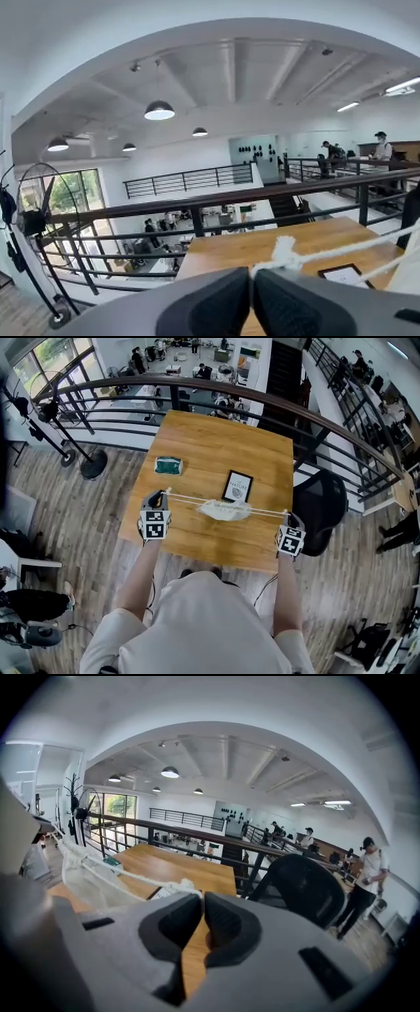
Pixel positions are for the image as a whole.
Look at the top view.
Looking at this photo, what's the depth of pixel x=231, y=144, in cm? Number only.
639.1
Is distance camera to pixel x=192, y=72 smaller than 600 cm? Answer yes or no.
Yes
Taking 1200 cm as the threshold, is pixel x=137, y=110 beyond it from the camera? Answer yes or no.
No
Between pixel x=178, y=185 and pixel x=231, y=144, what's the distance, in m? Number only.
2.726
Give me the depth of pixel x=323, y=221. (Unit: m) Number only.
0.778
